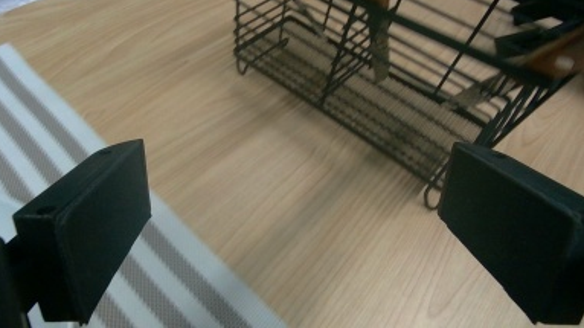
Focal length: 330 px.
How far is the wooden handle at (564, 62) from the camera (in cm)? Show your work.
Actual span ~ 1.4 cm
Edge pixels: (554, 41), (571, 74)
Span in the image = sqrt((571 - 554)**2 + (74 - 41)**2) = 37 px
Depth = focal length * actual span / span in the image = 330 * 1.4 / 37 = 12.5 cm
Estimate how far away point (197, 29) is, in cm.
35.3
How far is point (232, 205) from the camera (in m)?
0.237
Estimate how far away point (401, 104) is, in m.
0.306
